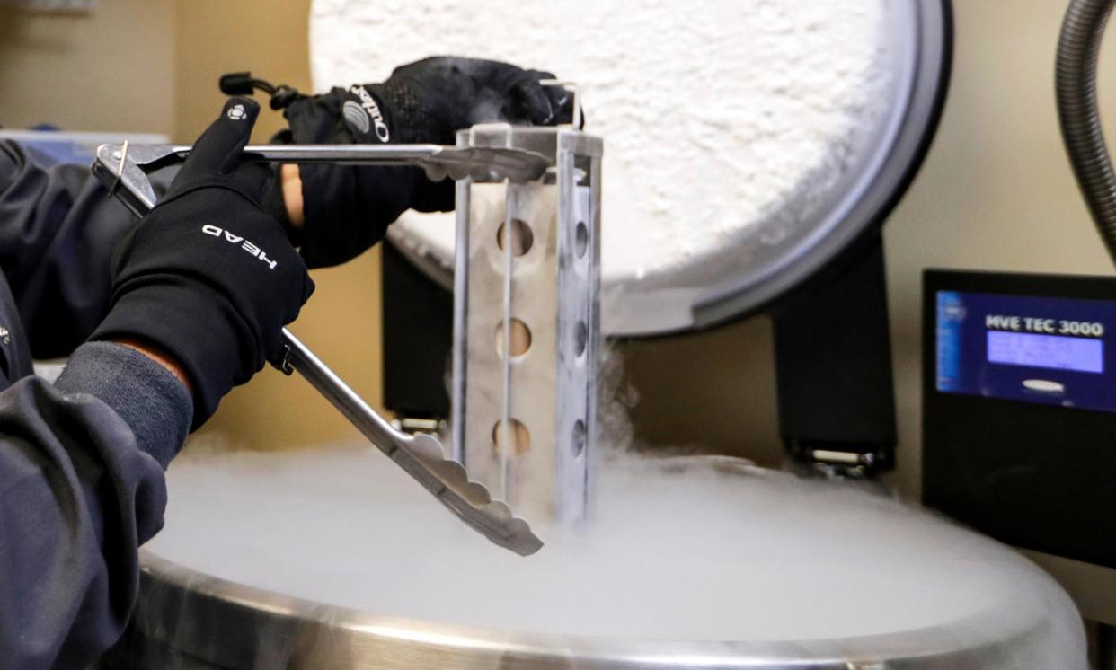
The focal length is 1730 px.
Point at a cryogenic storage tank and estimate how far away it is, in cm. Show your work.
Location: (584, 587)
Edge pixels: (148, 560), (1073, 608)
Apparent size = sqrt((1073 - 148)^2 + (608 - 560)^2) = 926 px
True size: about 61.0 cm
Distance = focal length * true size / apparent size = 1730 * 61.0 / 926 = 114.0 cm
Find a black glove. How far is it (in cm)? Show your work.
Location: (208, 268)
Edge pixels: (193, 426), (231, 98)
Apparent size = sqrt((231 - 193)^2 + (426 - 98)^2) = 330 px
True size: about 20.8 cm
Distance = focal length * true size / apparent size = 1730 * 20.8 / 330 = 109.0 cm
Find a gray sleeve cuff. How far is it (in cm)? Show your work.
Location: (133, 395)
Edge pixels: (75, 350), (185, 435)
Apparent size = sqrt((185 - 75)^2 + (435 - 350)^2) = 139 px
True size: about 8.2 cm
Distance = focal length * true size / apparent size = 1730 * 8.2 / 139 = 102.1 cm
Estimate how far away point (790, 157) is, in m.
1.403
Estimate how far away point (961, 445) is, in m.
1.369
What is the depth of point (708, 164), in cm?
144.3
